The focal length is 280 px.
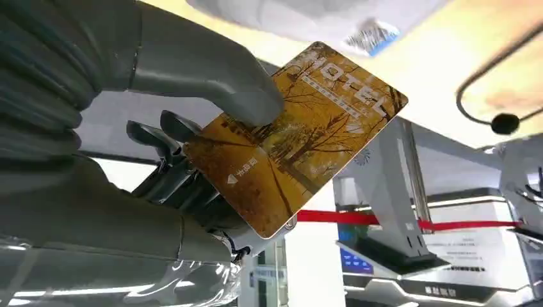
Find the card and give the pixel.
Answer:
[295,137]

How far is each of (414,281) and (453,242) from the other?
4.781ft

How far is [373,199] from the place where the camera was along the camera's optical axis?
51.20 inches

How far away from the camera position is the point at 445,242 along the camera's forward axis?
6.793 metres

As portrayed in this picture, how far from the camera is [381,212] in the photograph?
126.3 cm

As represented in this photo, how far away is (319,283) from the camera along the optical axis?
3.372 metres

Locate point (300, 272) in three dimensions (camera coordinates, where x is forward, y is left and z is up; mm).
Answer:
(3225, -338, -1360)

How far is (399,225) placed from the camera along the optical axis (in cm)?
120.2

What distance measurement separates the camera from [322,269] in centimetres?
346.2

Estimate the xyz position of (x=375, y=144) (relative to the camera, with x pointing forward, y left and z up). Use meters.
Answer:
(1.331, -0.499, 0.056)

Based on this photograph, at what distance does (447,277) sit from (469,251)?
33.21 inches

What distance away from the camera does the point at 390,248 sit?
119.4 centimetres

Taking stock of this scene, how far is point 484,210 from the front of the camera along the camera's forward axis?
250.06 inches
